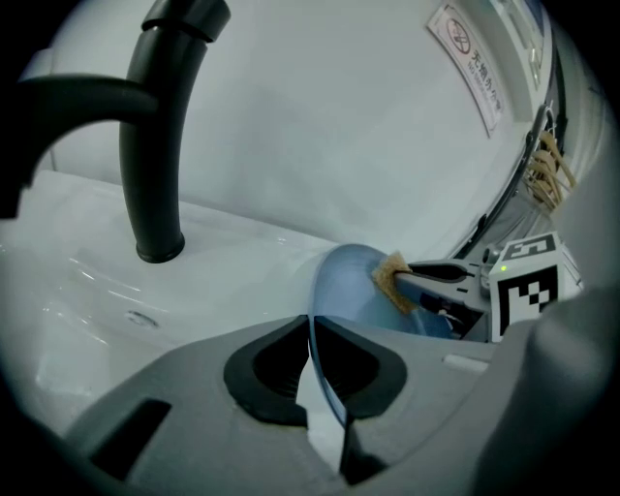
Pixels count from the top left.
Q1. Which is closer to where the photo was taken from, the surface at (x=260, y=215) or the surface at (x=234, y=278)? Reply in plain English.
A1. The surface at (x=234, y=278) sits closer.

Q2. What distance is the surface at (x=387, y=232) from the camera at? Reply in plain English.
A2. Somewhere near 27.1 cm.

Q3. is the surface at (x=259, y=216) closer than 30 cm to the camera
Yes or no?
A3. Yes.

